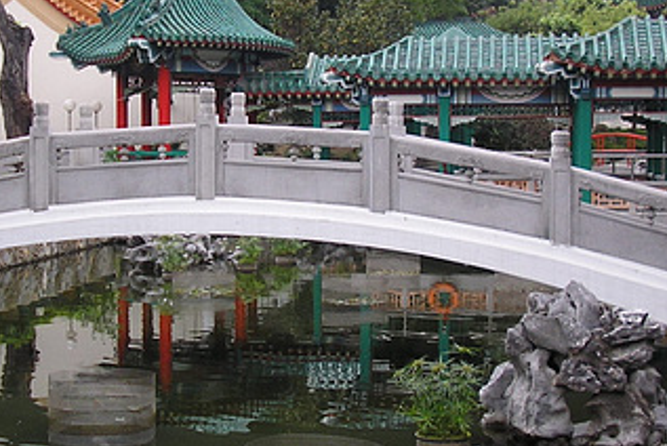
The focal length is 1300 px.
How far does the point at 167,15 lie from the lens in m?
21.6

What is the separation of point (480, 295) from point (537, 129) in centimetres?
1789

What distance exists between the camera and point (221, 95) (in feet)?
80.8

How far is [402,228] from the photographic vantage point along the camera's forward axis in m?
11.8

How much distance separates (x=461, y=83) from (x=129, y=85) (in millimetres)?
6975

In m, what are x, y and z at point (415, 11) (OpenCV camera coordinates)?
(2.45, -6.34, 38.85)

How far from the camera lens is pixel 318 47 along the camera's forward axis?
3127 centimetres

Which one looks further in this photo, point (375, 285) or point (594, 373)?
point (375, 285)

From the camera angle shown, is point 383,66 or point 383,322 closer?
point 383,322

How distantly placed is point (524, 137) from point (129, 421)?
25.5 meters

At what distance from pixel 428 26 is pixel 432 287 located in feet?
56.1

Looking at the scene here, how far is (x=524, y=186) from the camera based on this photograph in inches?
829

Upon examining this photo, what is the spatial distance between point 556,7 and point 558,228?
28044 millimetres

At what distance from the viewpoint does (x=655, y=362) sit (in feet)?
44.3

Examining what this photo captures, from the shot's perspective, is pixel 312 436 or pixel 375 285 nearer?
pixel 312 436

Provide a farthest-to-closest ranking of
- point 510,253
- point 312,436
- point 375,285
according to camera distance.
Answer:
point 375,285, point 510,253, point 312,436

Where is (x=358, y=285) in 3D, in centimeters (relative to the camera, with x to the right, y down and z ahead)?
(37, 91, 1914)

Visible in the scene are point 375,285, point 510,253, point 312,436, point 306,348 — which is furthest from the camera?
point 375,285

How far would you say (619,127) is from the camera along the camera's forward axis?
1680 inches

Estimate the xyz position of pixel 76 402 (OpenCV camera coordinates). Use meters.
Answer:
(-2.14, 1.50, 10.74)

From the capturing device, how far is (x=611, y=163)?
871 inches

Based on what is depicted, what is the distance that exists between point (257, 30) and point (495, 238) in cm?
1164

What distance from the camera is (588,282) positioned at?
11.3 meters
